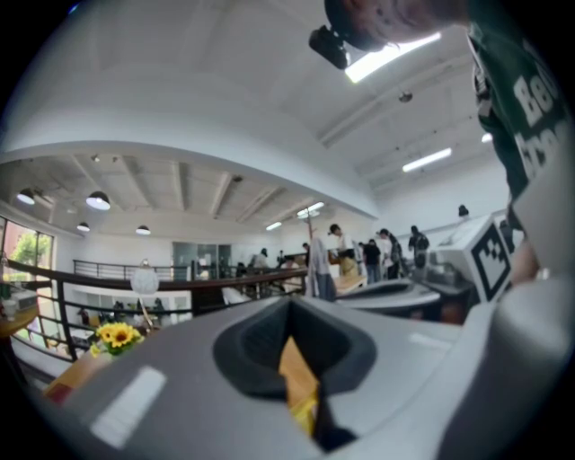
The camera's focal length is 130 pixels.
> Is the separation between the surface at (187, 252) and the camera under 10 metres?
Yes
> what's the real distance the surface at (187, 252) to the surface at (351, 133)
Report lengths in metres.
About 6.97 metres
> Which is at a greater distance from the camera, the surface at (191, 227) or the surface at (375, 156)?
The surface at (191, 227)
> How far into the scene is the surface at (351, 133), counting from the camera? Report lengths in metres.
About 2.22 metres
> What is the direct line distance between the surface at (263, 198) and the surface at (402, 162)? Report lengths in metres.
About 4.36 metres
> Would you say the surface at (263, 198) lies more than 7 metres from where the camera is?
No
